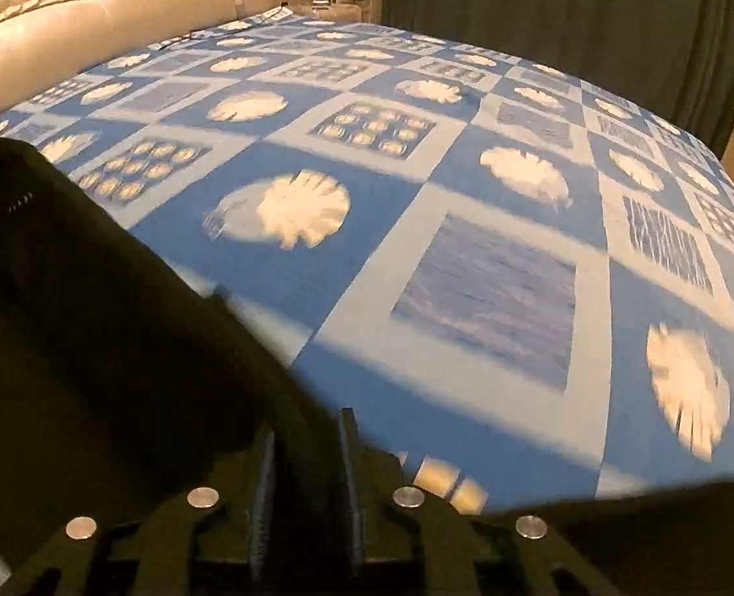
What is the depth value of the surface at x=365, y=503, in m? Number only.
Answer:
0.076
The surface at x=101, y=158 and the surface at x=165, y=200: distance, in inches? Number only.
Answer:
8.2
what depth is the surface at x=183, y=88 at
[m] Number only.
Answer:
0.682
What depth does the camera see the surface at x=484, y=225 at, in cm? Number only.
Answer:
40.4
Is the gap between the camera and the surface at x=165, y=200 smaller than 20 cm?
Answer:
No.
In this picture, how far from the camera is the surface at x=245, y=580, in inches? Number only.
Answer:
2.3
